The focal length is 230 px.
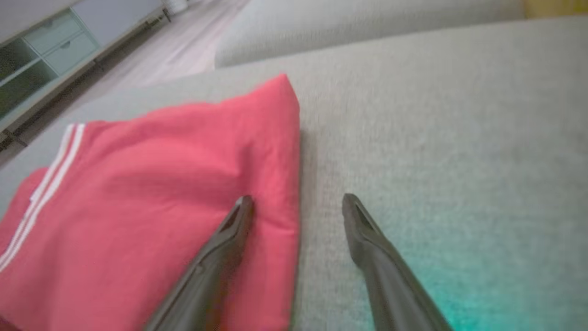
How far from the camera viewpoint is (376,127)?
0.426ft

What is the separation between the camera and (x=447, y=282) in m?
0.08

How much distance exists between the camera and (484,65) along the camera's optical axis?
14.1cm

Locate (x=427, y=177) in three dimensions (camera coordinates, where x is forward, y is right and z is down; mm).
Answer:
(102, 60, -3)

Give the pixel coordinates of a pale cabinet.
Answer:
(41, 50)

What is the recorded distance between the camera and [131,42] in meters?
2.26

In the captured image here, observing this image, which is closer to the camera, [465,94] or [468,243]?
[468,243]

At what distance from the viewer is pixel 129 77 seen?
5.308ft

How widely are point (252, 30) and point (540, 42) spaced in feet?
1.39

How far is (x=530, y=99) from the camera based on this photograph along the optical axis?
0.11 metres

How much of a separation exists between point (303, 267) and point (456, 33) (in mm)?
221

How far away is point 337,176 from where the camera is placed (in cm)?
11.6

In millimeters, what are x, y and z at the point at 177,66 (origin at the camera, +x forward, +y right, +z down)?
(1468, -770, -770)

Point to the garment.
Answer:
(151, 197)

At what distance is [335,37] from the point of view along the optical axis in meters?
0.37

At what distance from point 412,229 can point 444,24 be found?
1.286ft

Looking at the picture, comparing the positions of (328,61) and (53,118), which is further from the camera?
(53,118)

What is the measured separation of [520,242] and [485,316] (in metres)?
0.03

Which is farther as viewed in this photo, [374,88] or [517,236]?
[374,88]
